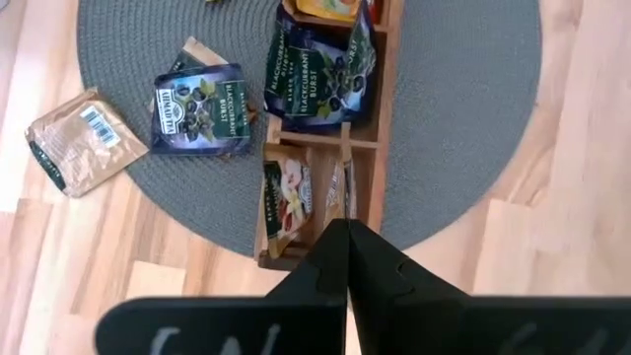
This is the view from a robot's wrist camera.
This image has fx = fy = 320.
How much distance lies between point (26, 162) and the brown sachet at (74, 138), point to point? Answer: 4.6 centimetres.
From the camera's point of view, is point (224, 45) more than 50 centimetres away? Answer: No.
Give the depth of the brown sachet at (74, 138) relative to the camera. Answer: 24.1 centimetres.
